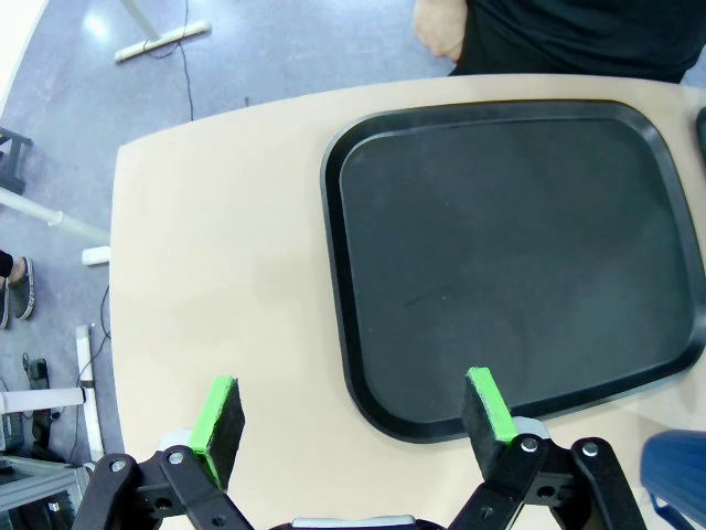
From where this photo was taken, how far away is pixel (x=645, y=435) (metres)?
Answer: 0.265 metres, roughly.
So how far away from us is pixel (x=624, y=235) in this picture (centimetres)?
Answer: It's about 29.5 centimetres away.
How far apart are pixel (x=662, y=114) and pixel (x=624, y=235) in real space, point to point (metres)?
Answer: It's about 0.172 metres.
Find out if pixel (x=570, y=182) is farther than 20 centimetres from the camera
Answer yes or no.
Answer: yes
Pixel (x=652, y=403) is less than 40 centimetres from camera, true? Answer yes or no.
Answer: yes
